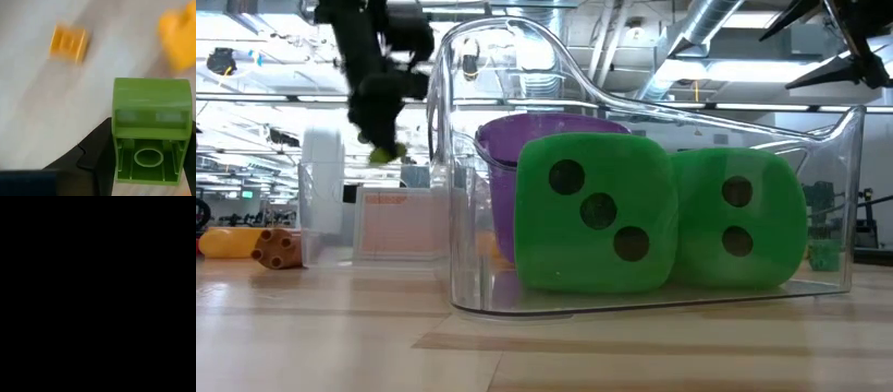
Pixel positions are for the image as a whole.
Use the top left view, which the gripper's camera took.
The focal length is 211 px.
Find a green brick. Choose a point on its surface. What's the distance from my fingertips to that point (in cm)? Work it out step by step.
Where the fingertips would meet: at (149, 129), depth ≈ 11.0 cm
Green brick: at (151, 131), depth ≈ 8.6 cm
Forward = object depth - fingertip depth = 8.6 - 11.0 = -2.4 cm
Right of the fingertips ≈ -0.1 cm
Down from the fingertips ≈ -0.3 cm
Distance = sqrt(forward^2 + right^2 + down^2) = sqrt((-2.4)^2 + (-0.1)^2 + (-0.3)^2) = 2.4 cm
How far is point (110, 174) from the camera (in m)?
0.08
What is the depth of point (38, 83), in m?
0.24
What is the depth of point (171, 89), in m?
0.09
